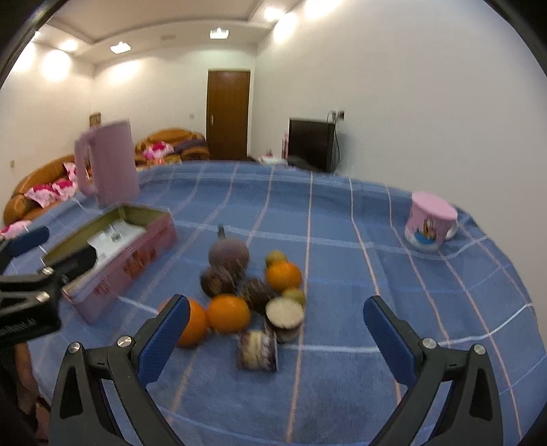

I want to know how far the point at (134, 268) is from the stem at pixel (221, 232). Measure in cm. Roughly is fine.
13 cm

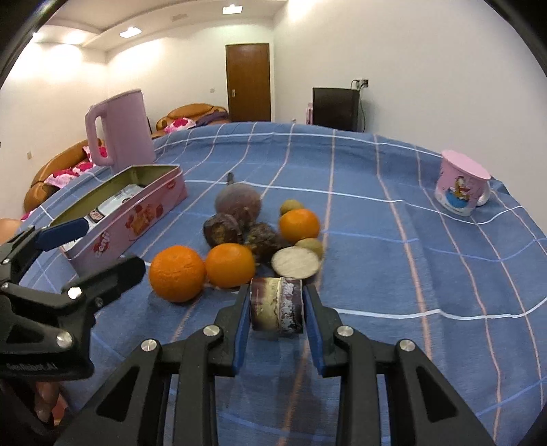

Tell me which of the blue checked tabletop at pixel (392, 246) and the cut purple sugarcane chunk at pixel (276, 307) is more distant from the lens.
The blue checked tabletop

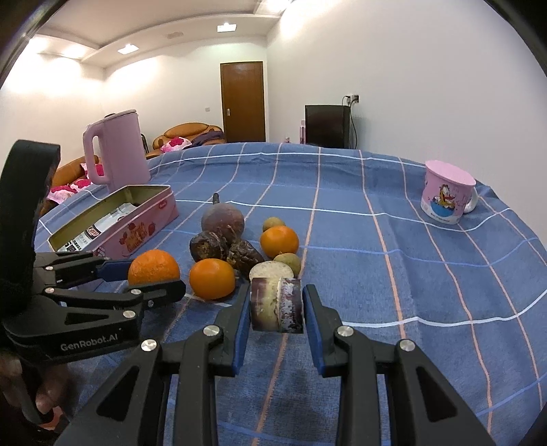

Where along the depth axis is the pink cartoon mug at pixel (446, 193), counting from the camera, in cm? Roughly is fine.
25 cm

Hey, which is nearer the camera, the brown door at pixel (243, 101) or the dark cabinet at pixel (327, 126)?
The dark cabinet

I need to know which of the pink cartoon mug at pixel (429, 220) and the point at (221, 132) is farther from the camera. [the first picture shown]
The point at (221, 132)

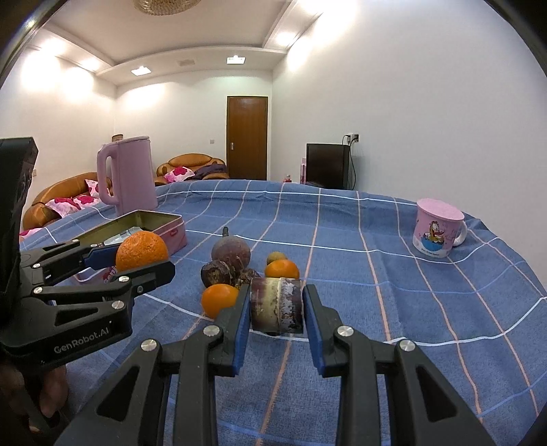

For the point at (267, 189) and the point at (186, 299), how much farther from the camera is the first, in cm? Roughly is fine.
29 cm

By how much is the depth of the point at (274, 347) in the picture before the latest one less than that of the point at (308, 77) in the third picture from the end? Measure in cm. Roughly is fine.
199 cm

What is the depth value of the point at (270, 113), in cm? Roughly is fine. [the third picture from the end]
397 cm

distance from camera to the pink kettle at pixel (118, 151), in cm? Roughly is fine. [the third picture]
39 cm

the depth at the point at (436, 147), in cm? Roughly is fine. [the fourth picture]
81 cm

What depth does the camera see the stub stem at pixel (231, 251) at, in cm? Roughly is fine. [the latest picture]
24 cm

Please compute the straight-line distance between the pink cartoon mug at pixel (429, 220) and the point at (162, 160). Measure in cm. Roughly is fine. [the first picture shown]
328 cm

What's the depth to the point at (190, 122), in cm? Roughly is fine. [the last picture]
365 cm

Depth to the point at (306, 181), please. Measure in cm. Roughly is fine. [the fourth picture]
229 cm

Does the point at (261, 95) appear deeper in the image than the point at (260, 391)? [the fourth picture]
Yes

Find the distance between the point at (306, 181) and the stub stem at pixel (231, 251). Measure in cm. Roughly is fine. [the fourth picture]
219 cm

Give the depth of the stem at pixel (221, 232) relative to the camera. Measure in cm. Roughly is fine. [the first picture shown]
25 cm

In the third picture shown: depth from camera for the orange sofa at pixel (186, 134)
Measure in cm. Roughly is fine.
332 cm

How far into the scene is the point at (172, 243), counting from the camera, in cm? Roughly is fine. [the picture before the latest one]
24 cm

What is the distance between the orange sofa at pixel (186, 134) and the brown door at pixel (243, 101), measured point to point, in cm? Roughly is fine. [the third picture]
138 cm

